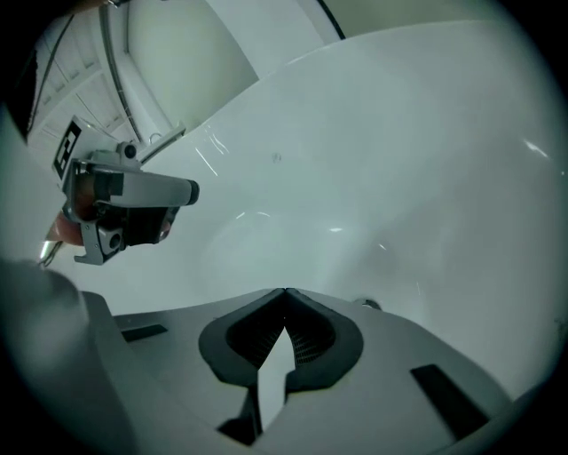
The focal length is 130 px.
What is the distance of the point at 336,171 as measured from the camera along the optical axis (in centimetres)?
34.3

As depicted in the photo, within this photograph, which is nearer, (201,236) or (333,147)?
(333,147)

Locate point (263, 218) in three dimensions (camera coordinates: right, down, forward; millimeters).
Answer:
(-80, -24, 511)

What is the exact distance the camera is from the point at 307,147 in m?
0.33

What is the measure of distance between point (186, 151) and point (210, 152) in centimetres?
10.1

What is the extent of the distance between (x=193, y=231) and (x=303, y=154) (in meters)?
0.54

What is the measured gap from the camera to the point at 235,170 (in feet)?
1.42

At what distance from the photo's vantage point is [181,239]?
503 millimetres

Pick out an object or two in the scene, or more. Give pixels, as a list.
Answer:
- stopper (369,306)

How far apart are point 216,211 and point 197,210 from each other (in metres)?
0.09

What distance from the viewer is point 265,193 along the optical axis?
46.7 centimetres

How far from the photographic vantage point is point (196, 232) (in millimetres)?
527

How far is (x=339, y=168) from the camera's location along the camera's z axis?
33.4 cm

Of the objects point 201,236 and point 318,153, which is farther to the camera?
point 201,236

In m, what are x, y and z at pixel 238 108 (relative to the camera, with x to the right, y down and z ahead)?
(-0.127, -0.321, 0.292)

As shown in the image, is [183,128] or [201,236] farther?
[183,128]

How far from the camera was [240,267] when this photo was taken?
1.624ft

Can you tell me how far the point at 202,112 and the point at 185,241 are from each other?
85.6 cm
